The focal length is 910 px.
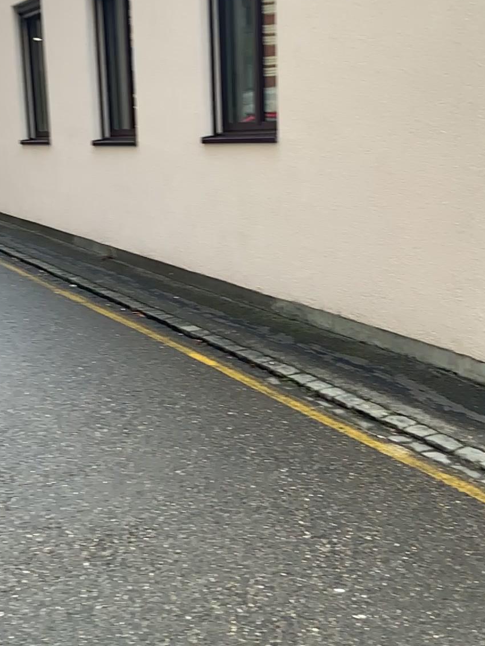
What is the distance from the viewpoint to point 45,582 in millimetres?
3066

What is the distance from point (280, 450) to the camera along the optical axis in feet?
14.2

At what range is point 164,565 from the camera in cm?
321

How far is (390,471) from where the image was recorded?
4.12 metres

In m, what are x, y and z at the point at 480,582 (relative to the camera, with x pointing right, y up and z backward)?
(0.81, -0.89, -3.14)

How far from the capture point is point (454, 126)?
4.97 metres

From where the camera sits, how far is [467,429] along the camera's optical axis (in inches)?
181

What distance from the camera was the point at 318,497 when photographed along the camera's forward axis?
382cm

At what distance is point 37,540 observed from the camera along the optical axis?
3370 millimetres

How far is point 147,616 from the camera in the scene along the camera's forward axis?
2.88m
